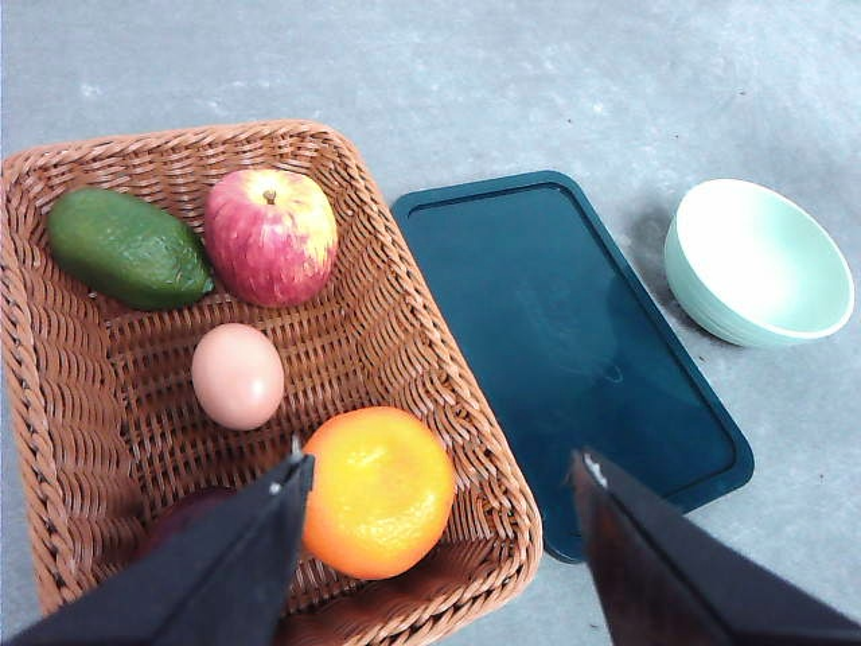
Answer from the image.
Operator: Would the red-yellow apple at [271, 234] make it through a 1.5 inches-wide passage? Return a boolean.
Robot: False
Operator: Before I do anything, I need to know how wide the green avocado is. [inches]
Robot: 2.1 inches
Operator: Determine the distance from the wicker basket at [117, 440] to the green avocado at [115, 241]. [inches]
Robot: 3.9 inches
